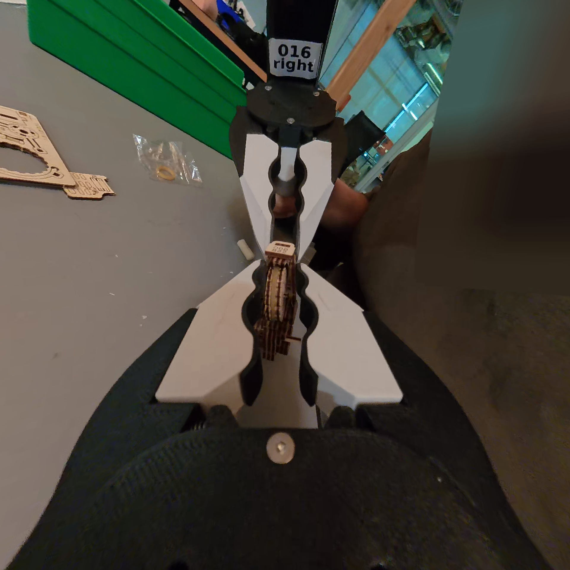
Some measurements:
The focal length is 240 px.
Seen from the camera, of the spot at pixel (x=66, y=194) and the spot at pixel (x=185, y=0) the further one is the spot at pixel (x=185, y=0).
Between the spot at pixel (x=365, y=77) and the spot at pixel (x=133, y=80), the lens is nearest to the spot at pixel (x=133, y=80).
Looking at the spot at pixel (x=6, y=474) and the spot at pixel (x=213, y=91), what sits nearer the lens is the spot at pixel (x=6, y=474).
